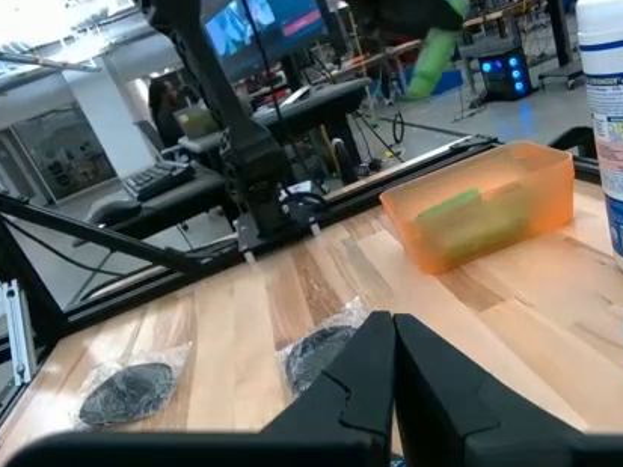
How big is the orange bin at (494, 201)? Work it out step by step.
True size ≈ 18.0 cm
Opposite edges: (399, 236), (572, 170)
Size in pixels = √((572 - 399)² + (236 - 170)²) = 185 px
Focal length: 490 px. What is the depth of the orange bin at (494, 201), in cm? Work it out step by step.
Depth = focal length × true size / size in pixels = 490 × 18.0 / 185 = 47.7 cm
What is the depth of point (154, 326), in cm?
64.7
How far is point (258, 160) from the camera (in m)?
0.693
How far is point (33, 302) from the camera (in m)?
0.698
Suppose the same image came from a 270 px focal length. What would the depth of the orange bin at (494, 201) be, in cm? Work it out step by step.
Depth = focal length × true size / size in pixels = 270 × 18.0 / 185 = 26.3 cm
